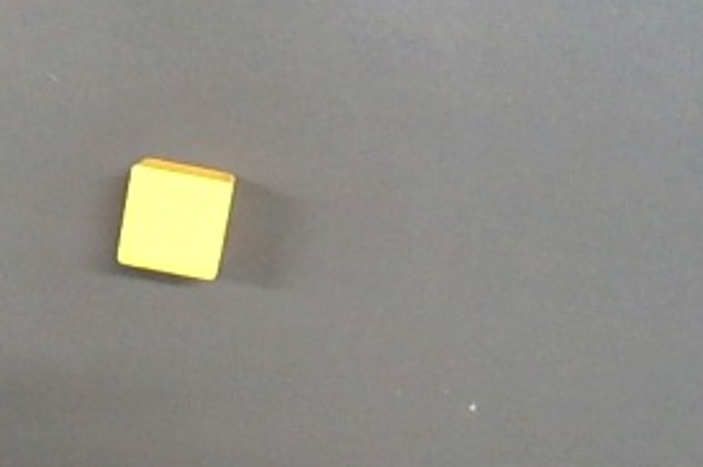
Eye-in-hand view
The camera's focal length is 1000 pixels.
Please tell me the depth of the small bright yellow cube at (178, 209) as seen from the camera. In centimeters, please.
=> Estimated at 48.6 cm.
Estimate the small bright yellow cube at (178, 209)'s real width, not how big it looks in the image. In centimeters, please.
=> Somewhere near 4.9 cm.
